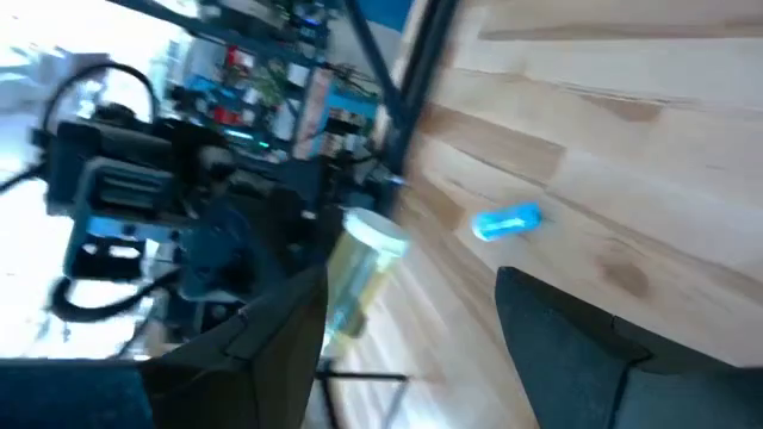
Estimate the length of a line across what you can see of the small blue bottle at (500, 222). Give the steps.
Actual size ≈ 6.7 cm
Edge pixels: (474, 229), (541, 213)
Size in the image = sqrt((541 - 474)^2 + (229 - 213)^2) = 69 px
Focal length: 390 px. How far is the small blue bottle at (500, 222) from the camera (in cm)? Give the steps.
Depth = focal length * actual size / size in the image = 390 * 6.7 / 69 = 37.9 cm
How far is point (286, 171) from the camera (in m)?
0.583
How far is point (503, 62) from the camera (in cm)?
43.1
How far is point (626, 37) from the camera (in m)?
0.292
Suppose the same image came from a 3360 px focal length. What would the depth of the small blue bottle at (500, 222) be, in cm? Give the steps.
Depth = focal length * actual size / size in the image = 3360 * 6.7 / 69 = 326.3 cm
